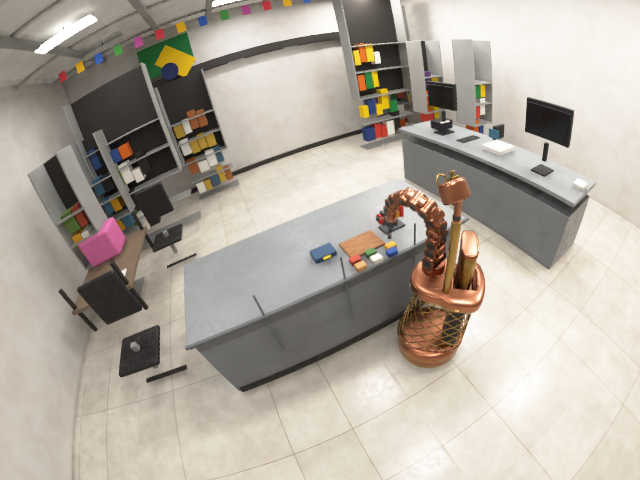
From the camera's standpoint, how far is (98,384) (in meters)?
2.33

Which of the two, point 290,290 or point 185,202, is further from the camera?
point 185,202

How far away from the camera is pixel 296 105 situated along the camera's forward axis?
20.545ft

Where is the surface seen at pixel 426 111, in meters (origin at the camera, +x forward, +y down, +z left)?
(5.128, -2.701, -2.238)

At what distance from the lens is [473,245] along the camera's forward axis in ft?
4.82

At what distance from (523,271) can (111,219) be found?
524.3 centimetres

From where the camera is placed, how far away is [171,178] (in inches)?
233.42

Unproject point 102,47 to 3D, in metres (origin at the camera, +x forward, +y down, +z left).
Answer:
(2.957, -3.370, 3.808)

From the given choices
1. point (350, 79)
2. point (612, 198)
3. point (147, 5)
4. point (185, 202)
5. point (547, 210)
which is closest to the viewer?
point (547, 210)

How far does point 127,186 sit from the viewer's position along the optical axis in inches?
167.01

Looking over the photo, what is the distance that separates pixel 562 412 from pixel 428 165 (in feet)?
12.04

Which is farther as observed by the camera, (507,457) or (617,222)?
(617,222)

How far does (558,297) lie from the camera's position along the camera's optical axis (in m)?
2.14

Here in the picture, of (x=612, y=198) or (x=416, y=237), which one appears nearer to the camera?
(x=416, y=237)

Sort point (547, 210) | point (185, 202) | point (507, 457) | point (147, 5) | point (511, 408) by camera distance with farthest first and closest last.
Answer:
point (185, 202) > point (147, 5) > point (547, 210) > point (511, 408) > point (507, 457)

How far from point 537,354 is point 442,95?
3.43m

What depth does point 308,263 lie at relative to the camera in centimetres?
210.5

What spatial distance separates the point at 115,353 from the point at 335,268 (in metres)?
3.12

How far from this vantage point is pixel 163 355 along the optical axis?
263.4 cm

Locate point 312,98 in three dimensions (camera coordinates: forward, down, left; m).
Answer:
(6.313, -3.521, 0.187)

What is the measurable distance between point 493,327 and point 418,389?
0.94 meters

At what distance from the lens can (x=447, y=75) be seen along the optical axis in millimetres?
5202

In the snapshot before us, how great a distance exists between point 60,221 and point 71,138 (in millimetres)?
3026
